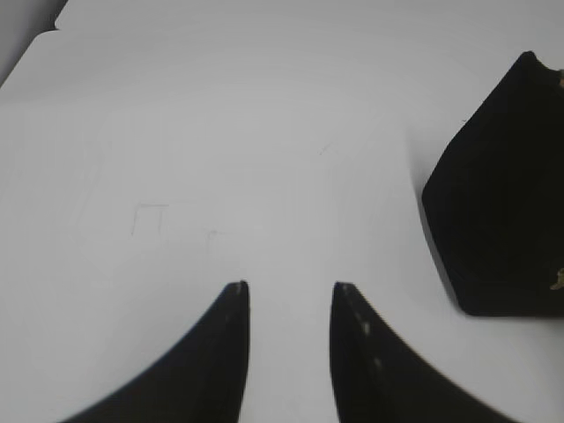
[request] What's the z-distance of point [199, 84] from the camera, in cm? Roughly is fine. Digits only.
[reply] 51
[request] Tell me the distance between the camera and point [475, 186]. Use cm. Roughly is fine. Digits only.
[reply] 33
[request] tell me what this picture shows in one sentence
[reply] two dark gripper fingers reach over a mostly bare, pale grey-white surface, with a black angular object partly cut off at the right edge.
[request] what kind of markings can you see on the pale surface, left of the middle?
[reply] faint, thin straight lines
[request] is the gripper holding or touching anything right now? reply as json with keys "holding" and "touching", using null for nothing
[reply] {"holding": null, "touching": null}
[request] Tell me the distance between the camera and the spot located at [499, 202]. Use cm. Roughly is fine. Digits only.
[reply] 31
